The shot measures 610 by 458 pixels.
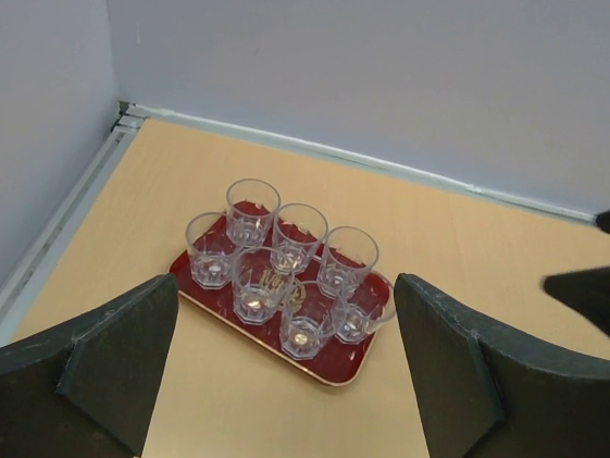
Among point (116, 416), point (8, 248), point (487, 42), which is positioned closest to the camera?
point (116, 416)

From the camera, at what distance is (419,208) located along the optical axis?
665 mm

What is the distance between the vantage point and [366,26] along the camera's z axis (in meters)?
0.57

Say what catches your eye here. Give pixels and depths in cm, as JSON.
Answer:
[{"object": "tray", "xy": [339, 362], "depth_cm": 45.9}]

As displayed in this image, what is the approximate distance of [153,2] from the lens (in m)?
0.58

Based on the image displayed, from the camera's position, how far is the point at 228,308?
473 millimetres

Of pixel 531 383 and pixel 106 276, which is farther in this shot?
pixel 106 276

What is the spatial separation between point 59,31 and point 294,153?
349 mm

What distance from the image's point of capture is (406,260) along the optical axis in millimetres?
586

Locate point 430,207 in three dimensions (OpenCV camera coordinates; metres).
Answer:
(0.198, -0.034, 0.674)

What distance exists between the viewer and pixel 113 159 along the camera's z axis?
61.0 centimetres

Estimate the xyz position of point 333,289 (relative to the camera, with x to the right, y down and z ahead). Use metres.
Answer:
(0.034, 0.074, 0.517)

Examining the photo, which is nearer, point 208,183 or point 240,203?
point 240,203

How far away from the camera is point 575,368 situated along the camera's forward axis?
0.07 m

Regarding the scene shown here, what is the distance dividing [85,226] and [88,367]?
1.548ft

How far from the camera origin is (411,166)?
737mm

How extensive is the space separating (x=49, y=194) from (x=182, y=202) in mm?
164

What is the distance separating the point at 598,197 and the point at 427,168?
12.19 inches
